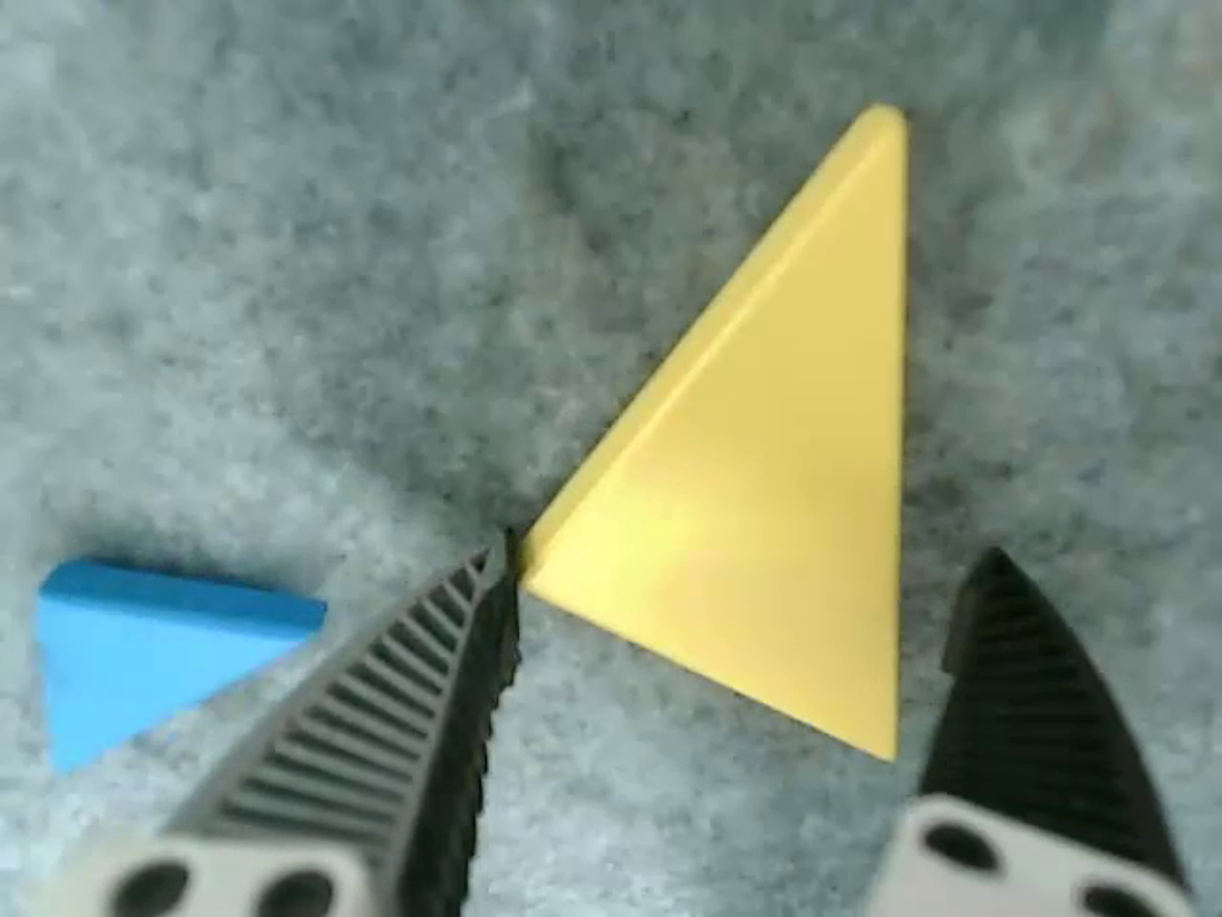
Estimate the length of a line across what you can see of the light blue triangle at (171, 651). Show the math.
Actual size ≈ 1.9 cm
Opposite edges: (127, 566), (198, 701)
Size in the image = √((198 - 127)² + (701 - 566)²) = 153 px
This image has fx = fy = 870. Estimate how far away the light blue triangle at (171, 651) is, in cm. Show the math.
Depth = focal length · actual size / size in the image = 870 · 1.9 / 153 = 10.8 cm
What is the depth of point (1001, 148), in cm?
8.8
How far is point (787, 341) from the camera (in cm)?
9.2
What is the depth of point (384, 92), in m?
0.081
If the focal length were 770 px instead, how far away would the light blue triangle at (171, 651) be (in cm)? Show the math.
Depth = focal length · actual size / size in the image = 770 · 1.9 / 153 = 9.6 cm
